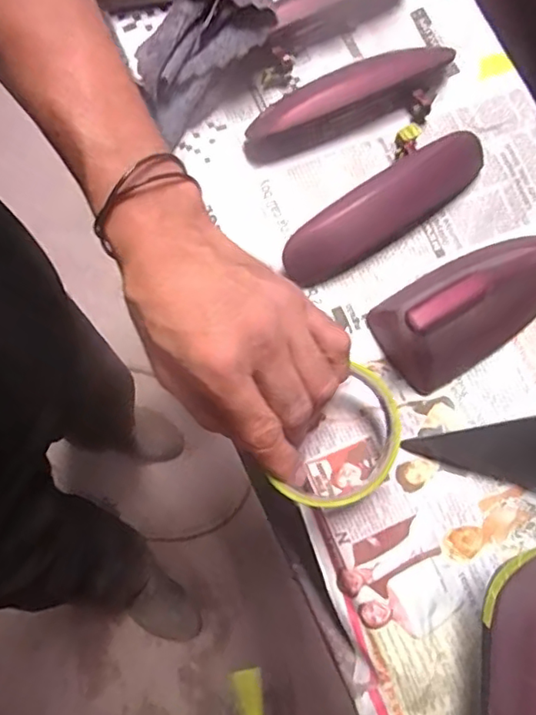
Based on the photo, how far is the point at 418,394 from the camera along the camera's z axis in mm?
374

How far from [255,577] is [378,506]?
91.5cm

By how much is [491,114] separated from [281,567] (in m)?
0.98

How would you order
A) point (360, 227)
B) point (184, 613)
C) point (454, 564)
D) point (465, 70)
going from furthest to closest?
1. point (184, 613)
2. point (465, 70)
3. point (360, 227)
4. point (454, 564)

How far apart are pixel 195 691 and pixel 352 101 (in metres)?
1.12

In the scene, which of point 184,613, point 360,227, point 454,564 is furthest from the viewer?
point 184,613

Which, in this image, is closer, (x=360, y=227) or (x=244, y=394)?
(x=244, y=394)

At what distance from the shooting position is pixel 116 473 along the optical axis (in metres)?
1.23

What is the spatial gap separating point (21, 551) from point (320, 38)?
51.3 centimetres

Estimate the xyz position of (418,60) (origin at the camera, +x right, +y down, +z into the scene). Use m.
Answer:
(0.108, -0.213, 0.425)

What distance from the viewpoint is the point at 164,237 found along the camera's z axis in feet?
1.00

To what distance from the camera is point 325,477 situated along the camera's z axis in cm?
35.8

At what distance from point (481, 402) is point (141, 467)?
0.98m

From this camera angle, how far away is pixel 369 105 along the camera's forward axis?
423mm

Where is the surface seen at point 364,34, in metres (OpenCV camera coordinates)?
(0.072, -0.242, 0.446)

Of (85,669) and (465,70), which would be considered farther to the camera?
(85,669)

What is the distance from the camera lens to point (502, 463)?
1.129 feet

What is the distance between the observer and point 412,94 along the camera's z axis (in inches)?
16.53

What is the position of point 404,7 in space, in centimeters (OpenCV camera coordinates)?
(10.5, -26.9, 45.8)

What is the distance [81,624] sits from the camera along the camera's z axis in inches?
46.93

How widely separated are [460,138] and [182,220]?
21.8 centimetres

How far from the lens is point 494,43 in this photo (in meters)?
0.45
